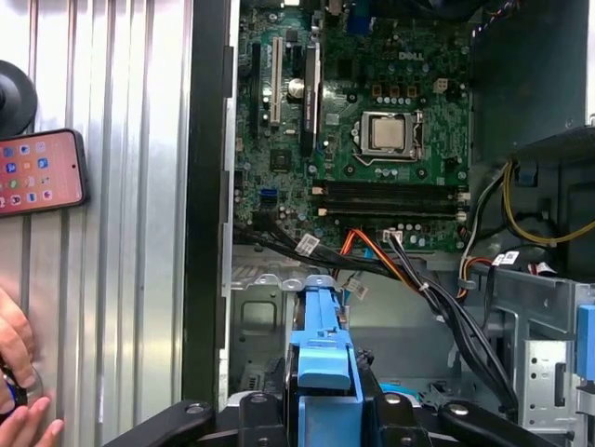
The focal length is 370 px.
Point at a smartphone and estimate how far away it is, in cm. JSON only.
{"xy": [42, 165], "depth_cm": 36.7}
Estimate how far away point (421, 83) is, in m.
0.380
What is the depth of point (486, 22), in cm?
36.5
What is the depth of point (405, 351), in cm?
39.7
